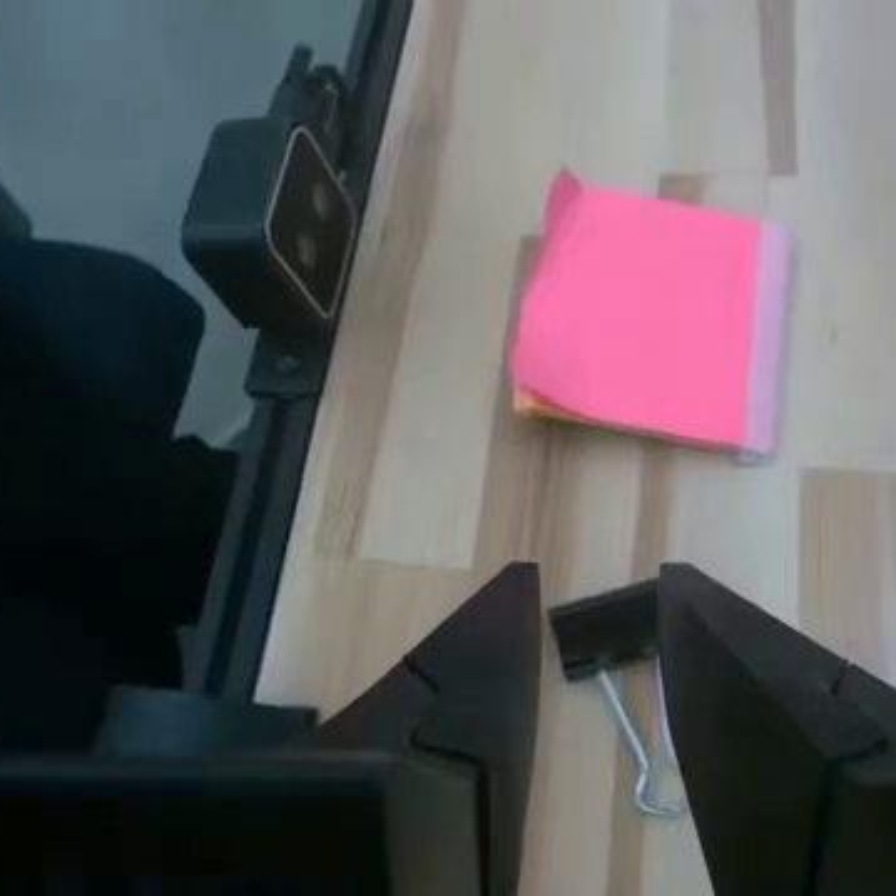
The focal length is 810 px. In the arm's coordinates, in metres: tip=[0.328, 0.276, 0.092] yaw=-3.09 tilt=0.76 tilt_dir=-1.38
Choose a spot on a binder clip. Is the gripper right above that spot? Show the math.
Binder clip: at (606, 625)
Where the gripper would land: (617, 682)
Offset right in the picture ≈ -0.002 m
Offset up in the picture ≈ 0.013 m
Picture right, in the arm's axes = (cos(yaw), sin(yaw)) = (cos(-3.09), sin(-3.09)) = (-0.999, -0.052)
Picture up, in the arm's axes = (-sin(yaw), cos(yaw)) = (0.052, -0.999)
Move = offset right * picture right + offset up * picture up = -0.002 * (-0.999, -0.052) + 0.013 * (0.052, -0.999) = (0.003, -0.013) m
Target = tip + move = (0.328, 0.276) + (0.003, -0.013) = (0.331, 0.263) m
Distance to move = sqrt(0.003^2 + (-0.013)^2) = 0.013 m
Lined up (within 0.02 m)? 0.013 < 0.02, so yes
